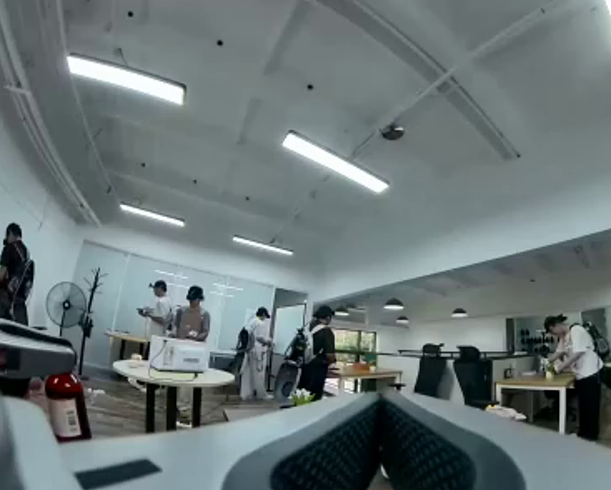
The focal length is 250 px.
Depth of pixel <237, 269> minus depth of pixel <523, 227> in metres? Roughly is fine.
3.9
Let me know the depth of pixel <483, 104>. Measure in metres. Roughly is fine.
2.0
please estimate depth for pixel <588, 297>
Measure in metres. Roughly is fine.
3.0
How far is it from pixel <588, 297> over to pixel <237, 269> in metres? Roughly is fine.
7.9
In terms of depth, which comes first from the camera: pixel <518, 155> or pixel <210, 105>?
pixel <518, 155>
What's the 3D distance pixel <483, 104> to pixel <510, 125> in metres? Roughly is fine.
0.4
